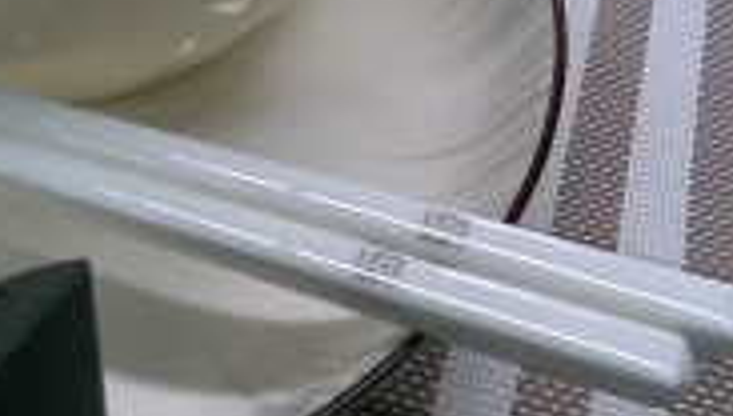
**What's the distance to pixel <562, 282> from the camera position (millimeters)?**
About 97 mm.

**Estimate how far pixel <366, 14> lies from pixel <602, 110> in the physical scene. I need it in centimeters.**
About 4.9 cm.

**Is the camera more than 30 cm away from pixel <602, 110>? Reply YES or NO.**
NO.

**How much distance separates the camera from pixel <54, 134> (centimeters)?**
About 11.0 cm.

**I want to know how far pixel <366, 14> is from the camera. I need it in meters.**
About 0.167 m.

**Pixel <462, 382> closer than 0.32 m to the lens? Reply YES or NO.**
YES.

